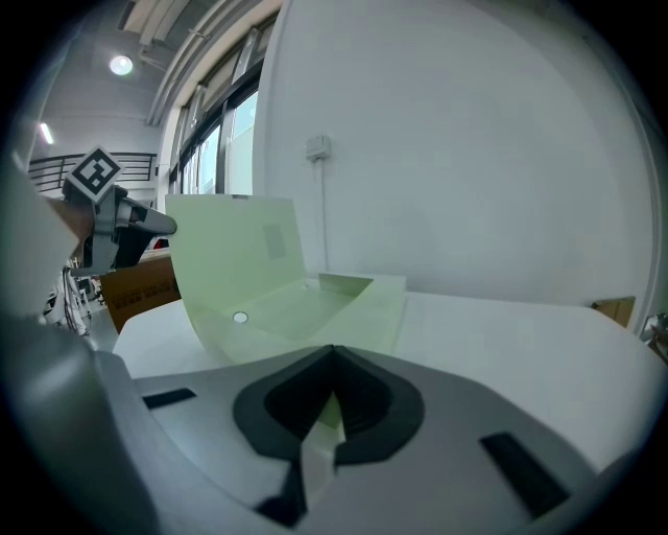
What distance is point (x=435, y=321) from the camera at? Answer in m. About 0.264 m.
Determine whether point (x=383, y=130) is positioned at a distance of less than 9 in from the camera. No.
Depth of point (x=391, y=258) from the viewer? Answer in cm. About 48.0 cm.
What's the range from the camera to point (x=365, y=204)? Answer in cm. About 48.4 cm.
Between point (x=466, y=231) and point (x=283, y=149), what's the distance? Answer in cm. About 75.1 cm.
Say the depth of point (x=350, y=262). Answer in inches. About 21.5 in.
